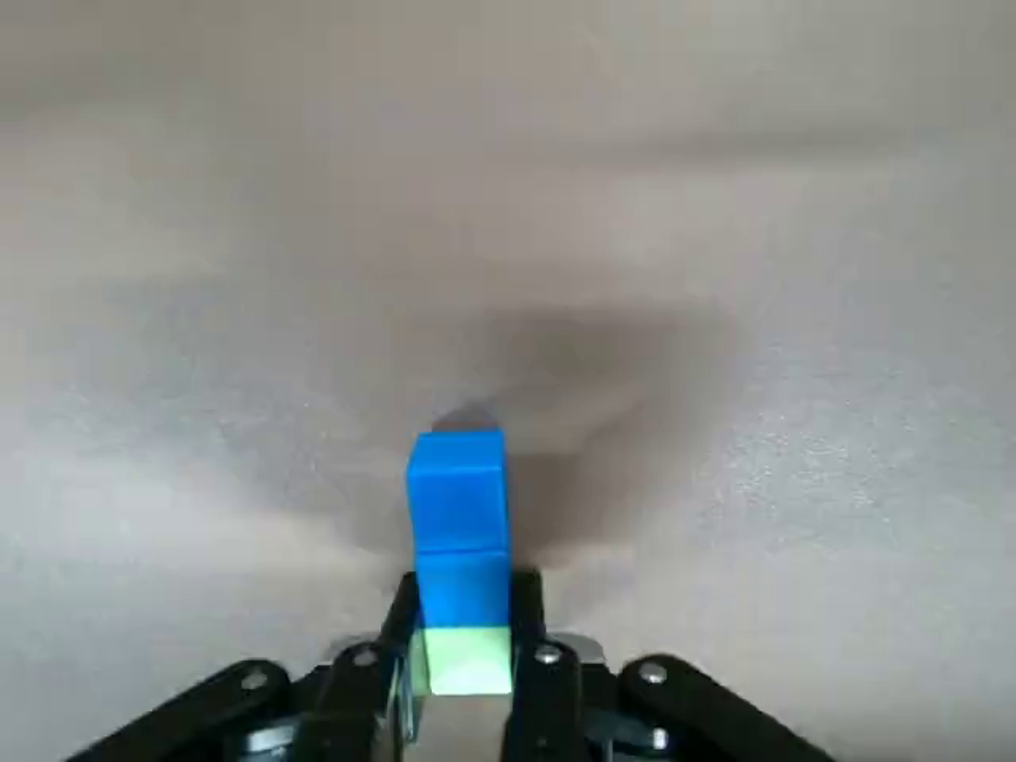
the blue cubes end-to-end length ... 57 millimeters.
the blue cubes width ... 20 millimeters.
range to the blue cubes ... 122 millimeters.
direct distance the pale green block located at (470, 659)–the blue cubes located at (461, 510) ... 35 millimeters.
